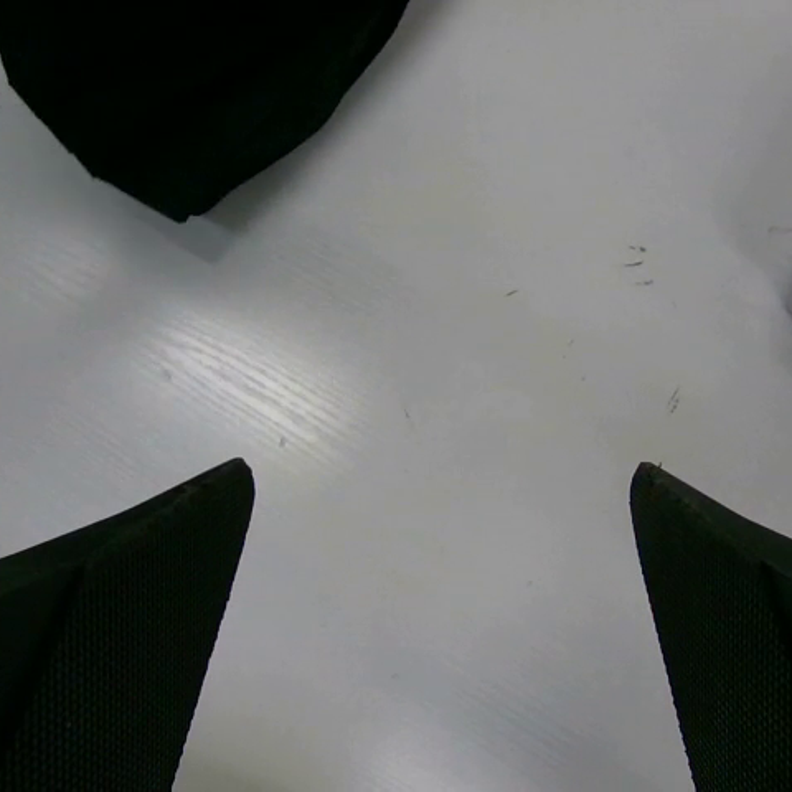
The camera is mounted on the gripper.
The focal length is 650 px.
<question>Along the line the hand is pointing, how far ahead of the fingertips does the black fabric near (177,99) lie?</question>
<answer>28.9cm along the approach axis.</answer>
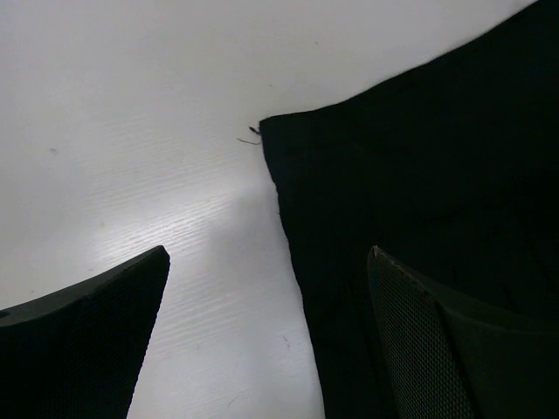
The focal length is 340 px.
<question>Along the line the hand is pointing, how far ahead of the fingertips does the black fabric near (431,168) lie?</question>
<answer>17.7cm along the approach axis.</answer>
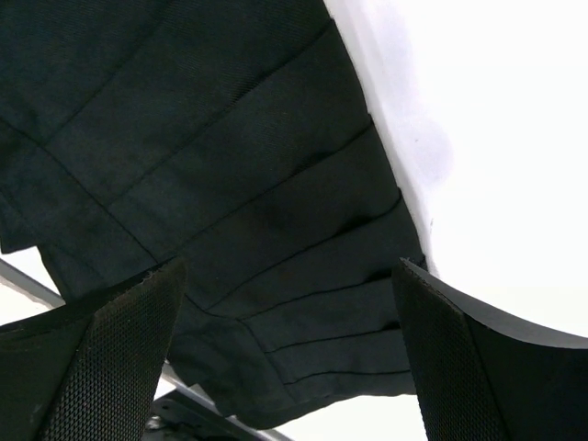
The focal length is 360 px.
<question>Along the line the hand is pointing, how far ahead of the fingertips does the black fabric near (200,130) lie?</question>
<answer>6.2cm along the approach axis.</answer>
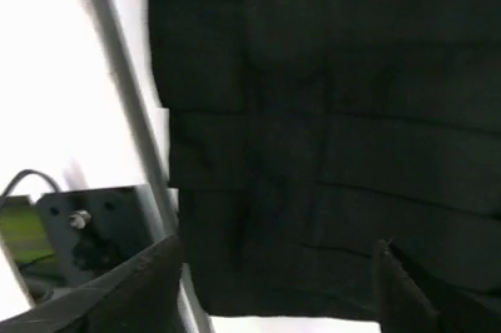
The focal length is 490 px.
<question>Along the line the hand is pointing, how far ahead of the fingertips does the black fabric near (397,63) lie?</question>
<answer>10.8cm along the approach axis.</answer>
